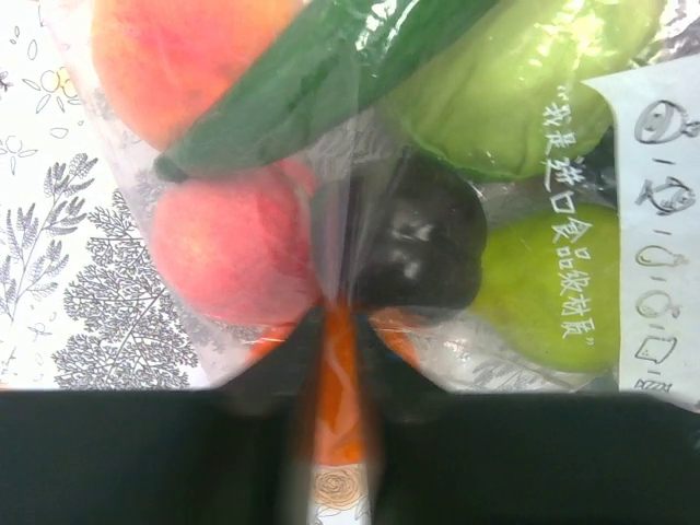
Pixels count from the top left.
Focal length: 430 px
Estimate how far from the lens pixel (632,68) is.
approx. 102 millimeters
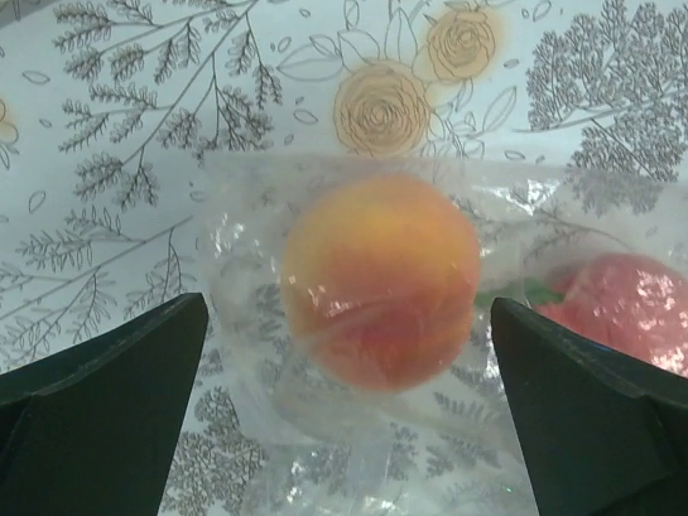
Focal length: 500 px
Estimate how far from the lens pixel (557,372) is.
approx. 100 millimeters
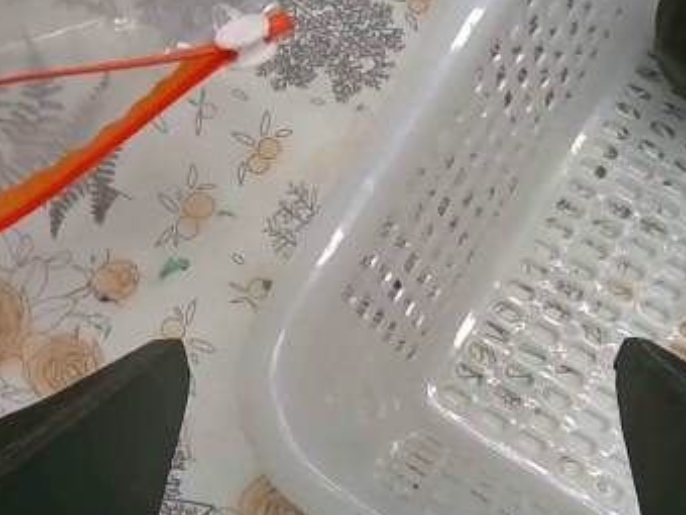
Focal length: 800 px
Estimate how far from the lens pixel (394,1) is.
approx. 340 millimeters
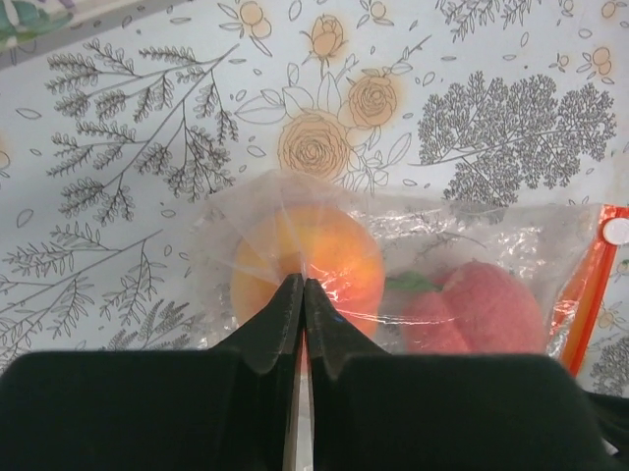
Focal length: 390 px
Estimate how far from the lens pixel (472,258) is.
approx. 245 millimeters
